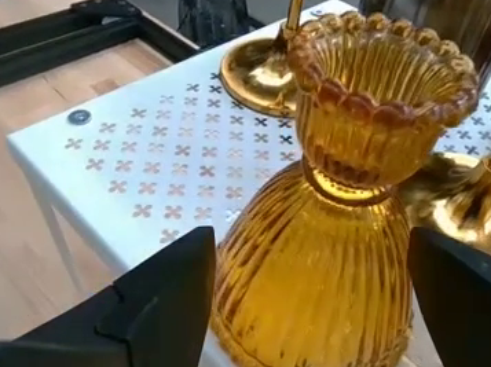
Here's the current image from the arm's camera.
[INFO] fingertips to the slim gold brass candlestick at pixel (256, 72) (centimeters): 13.5
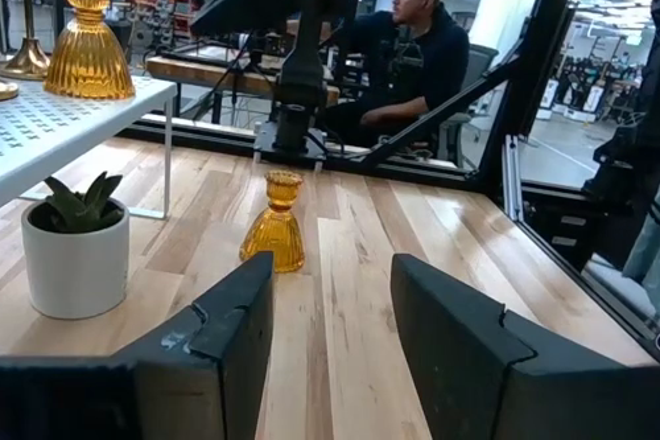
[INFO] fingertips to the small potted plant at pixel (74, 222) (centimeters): 28.0
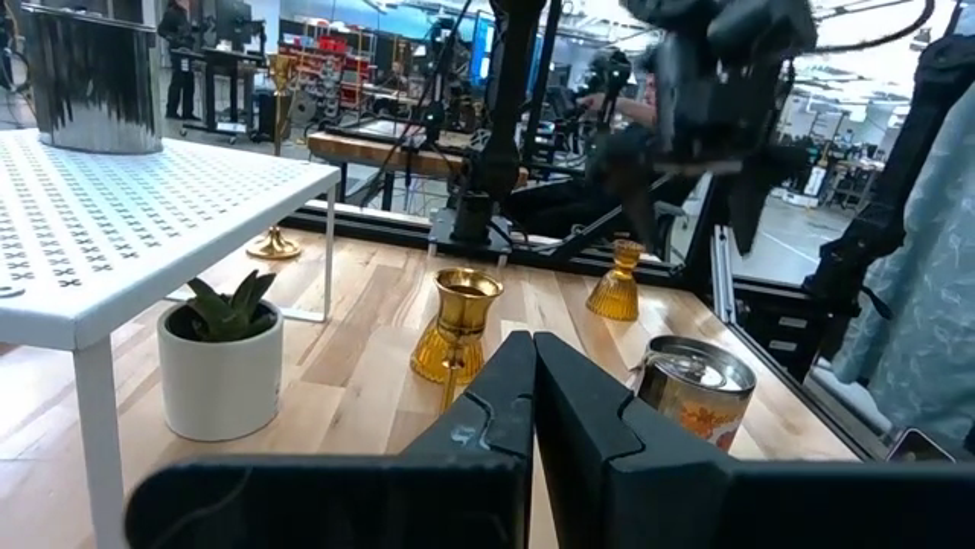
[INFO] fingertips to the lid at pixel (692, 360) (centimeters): 27.9
